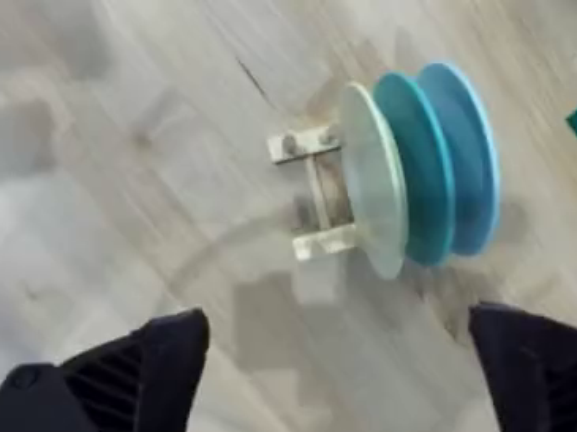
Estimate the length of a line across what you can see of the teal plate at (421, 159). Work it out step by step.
Physical span: about 10.4 cm
Edge pixels: (400, 72), (440, 261)
Apparent span = sqrt((440 - 400)^2 + (261 - 72)^2) = 193 px
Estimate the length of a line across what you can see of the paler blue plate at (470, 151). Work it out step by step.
Physical span: about 9.9 cm
Edge pixels: (444, 64), (483, 245)
Apparent span = sqrt((483 - 444)^2 + (245 - 64)^2) = 185 px
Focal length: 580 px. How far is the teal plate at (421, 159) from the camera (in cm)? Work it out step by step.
Distance from the camera = focal length * physical span / apparent span = 580 * 10.4 / 193 = 31.3 cm
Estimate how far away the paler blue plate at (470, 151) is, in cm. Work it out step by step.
Distance from the camera = focal length * physical span / apparent span = 580 * 9.9 / 185 = 31.0 cm
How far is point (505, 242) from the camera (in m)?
0.418
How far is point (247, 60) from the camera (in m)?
0.385
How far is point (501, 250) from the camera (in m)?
0.419
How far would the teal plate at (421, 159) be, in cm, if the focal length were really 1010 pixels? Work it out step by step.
Distance from the camera = focal length * physical span / apparent span = 1010 * 10.4 / 193 = 54.4 cm
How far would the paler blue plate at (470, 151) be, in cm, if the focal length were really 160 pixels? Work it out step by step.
Distance from the camera = focal length * physical span / apparent span = 160 * 9.9 / 185 = 8.6 cm
